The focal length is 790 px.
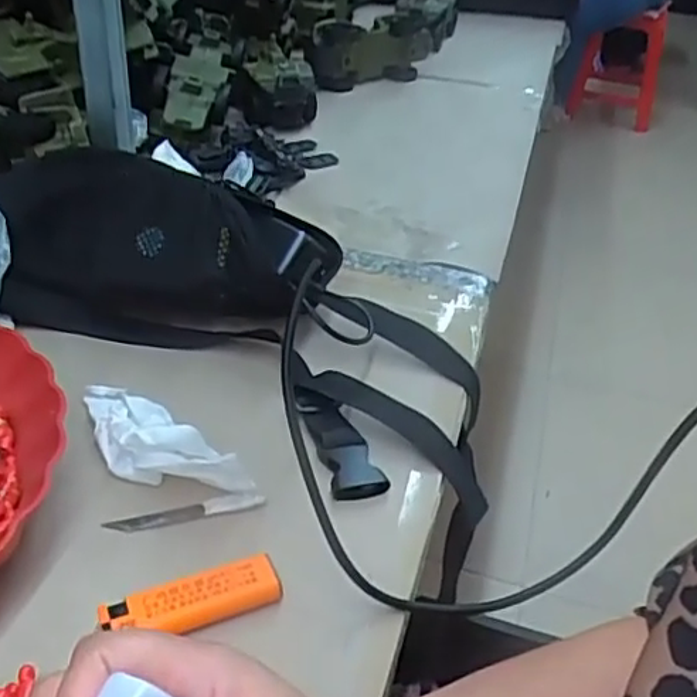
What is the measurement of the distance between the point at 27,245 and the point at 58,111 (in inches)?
8.80

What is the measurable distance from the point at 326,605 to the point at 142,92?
1.991 feet

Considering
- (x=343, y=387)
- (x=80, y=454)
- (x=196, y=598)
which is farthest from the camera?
(x=343, y=387)

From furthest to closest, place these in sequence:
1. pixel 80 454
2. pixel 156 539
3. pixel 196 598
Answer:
pixel 80 454 → pixel 156 539 → pixel 196 598

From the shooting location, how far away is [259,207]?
0.552 meters

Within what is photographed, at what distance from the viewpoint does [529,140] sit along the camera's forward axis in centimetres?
106.1

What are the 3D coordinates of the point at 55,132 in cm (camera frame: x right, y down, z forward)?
(-25.6, -18.9, 67.9)

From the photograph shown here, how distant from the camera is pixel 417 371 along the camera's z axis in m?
0.529

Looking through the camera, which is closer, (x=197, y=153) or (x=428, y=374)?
(x=428, y=374)

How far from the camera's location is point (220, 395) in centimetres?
51.1

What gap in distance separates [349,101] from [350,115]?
0.157 feet

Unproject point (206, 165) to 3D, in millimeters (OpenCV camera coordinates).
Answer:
(-147, -190, 808)

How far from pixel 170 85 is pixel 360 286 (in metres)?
0.388

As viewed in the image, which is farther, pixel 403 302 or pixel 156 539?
pixel 403 302

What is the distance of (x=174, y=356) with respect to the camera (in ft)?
1.736

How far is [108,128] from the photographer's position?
2.434 feet

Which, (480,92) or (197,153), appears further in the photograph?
(480,92)

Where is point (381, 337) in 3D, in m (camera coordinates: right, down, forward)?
(0.023, -0.007, 0.536)

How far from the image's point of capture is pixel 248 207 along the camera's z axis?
0.540 m

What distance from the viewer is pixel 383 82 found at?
117.4cm

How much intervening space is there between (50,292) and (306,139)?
1.534 feet

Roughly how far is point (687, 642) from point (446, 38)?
123.9 cm

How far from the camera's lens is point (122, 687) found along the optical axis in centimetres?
22.0
